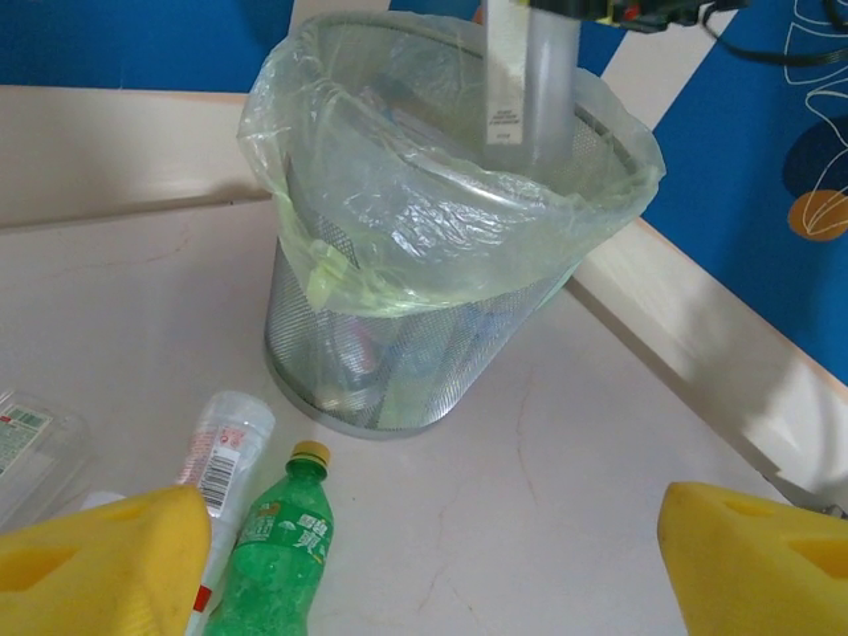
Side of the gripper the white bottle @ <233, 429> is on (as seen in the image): left
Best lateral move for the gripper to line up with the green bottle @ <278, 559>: left.
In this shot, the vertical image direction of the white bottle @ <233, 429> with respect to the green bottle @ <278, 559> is up.
